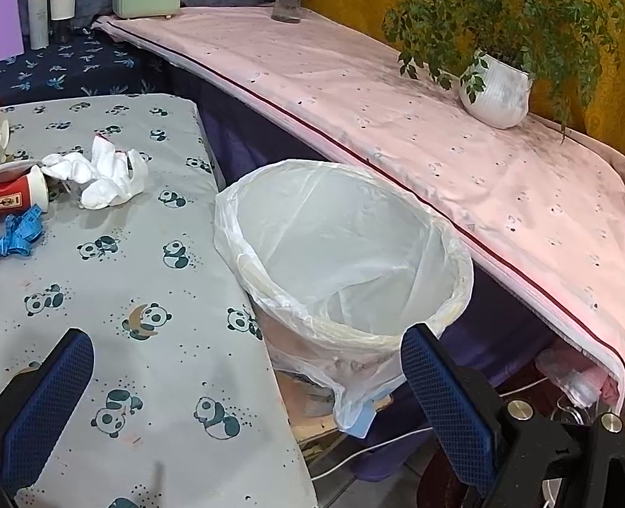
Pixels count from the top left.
farther target (pixel x=297, y=423, pixel x=35, y=272): pixel x=297, y=423
direct distance pixel x=366, y=254–pixel x=297, y=423: 237 mm
distance from camera to pixel x=537, y=217: 454 mm
pixel x=178, y=211 depth: 347 mm
